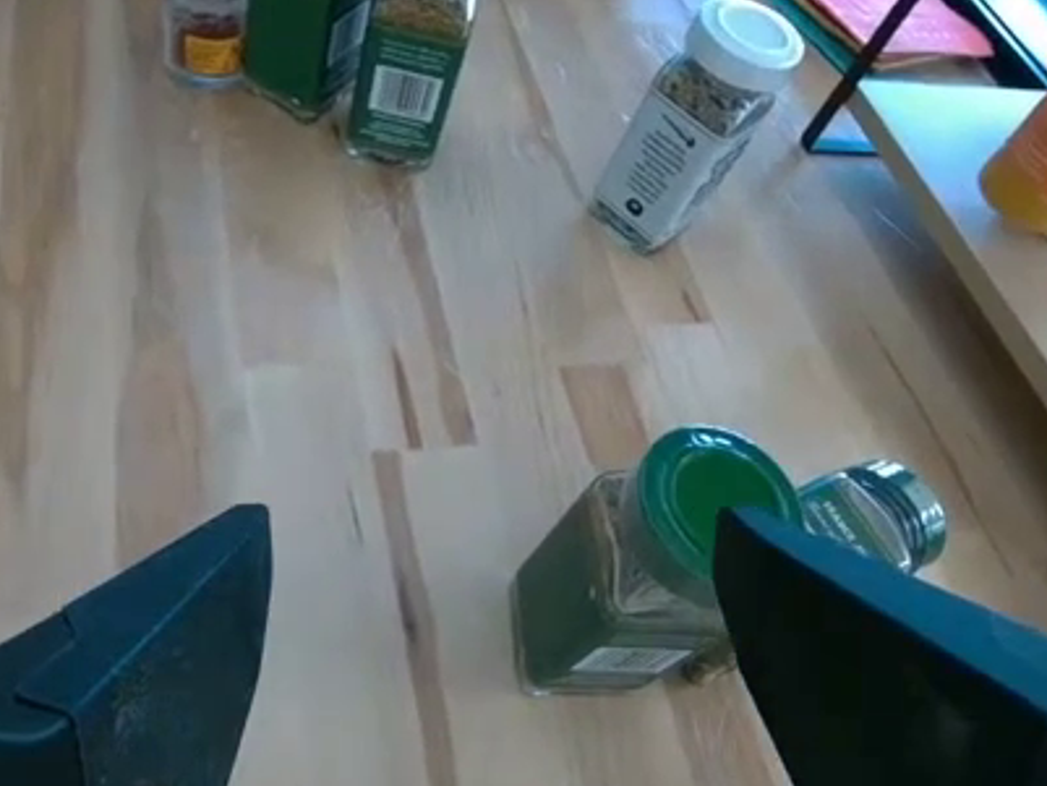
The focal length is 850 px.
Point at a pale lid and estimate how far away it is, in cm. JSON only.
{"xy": [742, 37], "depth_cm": 32.9}
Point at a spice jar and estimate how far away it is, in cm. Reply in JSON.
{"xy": [416, 79], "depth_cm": 35.9}
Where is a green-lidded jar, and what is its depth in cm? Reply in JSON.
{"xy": [614, 586], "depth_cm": 21.9}
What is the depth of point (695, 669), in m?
0.288
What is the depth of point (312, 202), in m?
0.379
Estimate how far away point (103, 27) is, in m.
0.412
